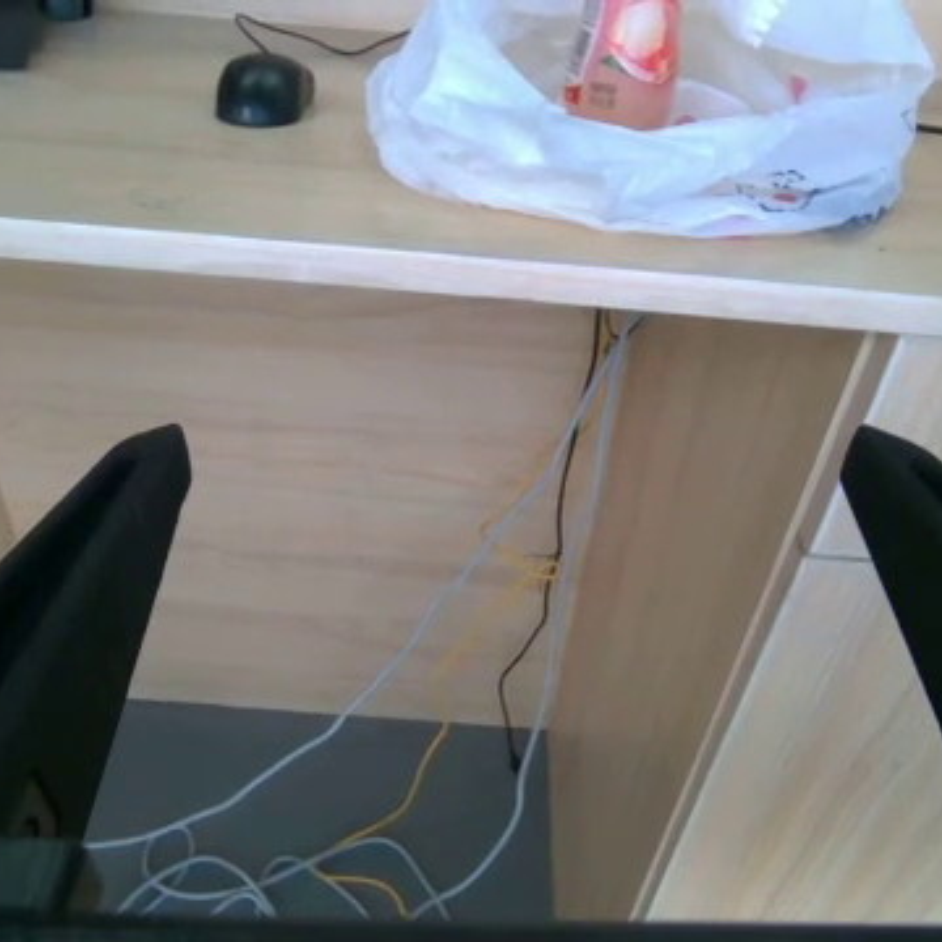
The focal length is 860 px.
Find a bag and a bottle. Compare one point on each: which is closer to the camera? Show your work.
Bag: at (778, 153), depth ≈ 38.8 cm
Bottle: at (626, 61), depth ≈ 49.2 cm
Compare the depths: 38.8 < 49.2
Answer: bag
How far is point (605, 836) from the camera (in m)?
0.84
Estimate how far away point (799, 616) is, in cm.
49.4
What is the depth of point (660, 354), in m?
0.74
